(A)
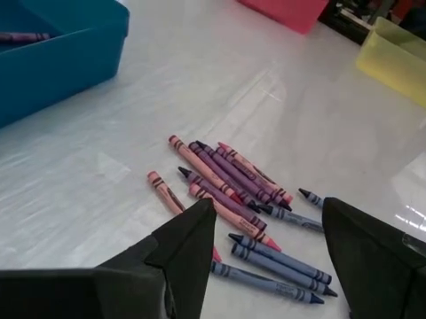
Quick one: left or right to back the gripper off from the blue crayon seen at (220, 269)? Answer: Right
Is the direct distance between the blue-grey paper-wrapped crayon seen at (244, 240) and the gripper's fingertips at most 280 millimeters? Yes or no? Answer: Yes
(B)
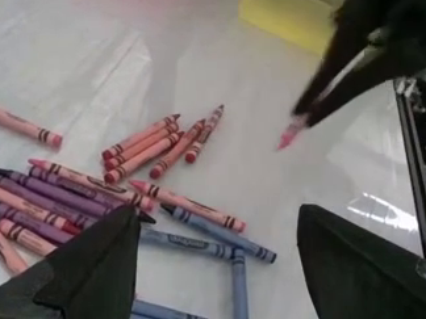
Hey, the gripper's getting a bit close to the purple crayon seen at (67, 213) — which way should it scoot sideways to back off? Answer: Right
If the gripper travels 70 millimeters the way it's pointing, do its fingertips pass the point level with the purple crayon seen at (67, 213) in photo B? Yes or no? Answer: No
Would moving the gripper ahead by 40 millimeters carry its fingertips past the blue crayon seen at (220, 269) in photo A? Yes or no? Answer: No
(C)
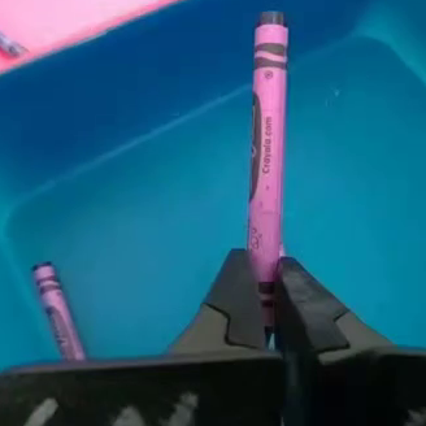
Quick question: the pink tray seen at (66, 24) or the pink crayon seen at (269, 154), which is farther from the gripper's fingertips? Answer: The pink tray
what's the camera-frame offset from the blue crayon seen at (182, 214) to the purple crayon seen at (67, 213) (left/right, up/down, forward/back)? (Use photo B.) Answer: 74 millimeters left / 6 millimeters up / 33 millimeters back
